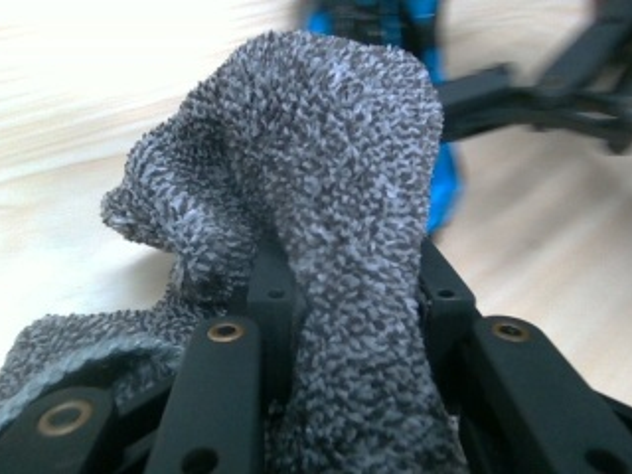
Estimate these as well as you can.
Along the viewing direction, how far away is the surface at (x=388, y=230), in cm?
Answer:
About 6.6 cm from the camera.
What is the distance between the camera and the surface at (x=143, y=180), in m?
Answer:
0.086 m from the camera.
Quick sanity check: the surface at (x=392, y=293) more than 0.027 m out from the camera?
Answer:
Yes
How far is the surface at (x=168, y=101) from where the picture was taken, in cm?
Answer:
I'd estimate 16.5 cm.
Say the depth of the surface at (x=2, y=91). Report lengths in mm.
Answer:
Maybe 146 mm.
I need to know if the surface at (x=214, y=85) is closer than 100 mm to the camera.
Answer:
Yes
